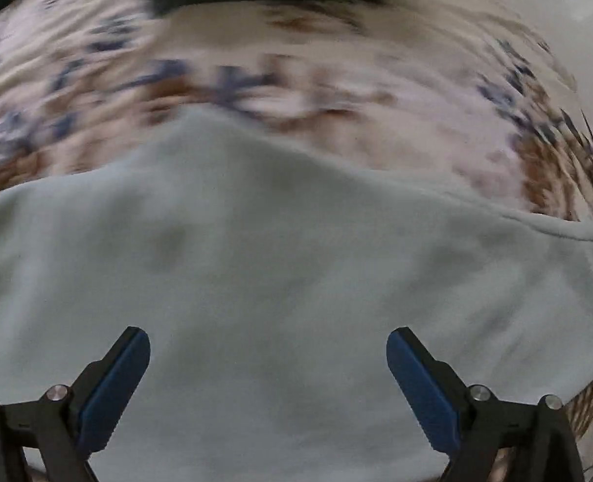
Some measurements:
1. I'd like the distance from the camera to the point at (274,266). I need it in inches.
6.7 inches
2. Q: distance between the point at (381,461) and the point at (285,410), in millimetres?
69 millimetres
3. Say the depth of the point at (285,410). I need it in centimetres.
14.6 centimetres
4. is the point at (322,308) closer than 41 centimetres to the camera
Yes
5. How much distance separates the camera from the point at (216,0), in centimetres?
23.1 centimetres
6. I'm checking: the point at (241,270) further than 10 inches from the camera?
No
